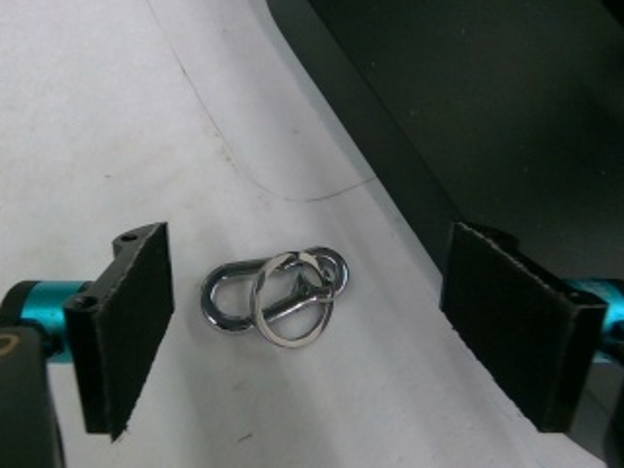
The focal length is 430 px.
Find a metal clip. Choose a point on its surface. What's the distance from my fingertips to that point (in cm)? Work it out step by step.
Where the fingertips would meet: at (296, 258), depth ~ 11.2 cm
Metal clip: at (322, 258), depth ~ 13.8 cm
Forward = object depth - fingertip depth = 13.8 - 11.2 = 2.6 cm
Right of the fingertips ~ 1.1 cm
Down from the fingertips ~ 0.2 cm
Distance = sqrt(forward**2 + right**2 + down**2) = sqrt(2.6**2 + 1.1**2 + 0.2**2) = 2.8 cm
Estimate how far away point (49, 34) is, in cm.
16.5
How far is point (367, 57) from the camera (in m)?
0.169
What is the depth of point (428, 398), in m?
0.135
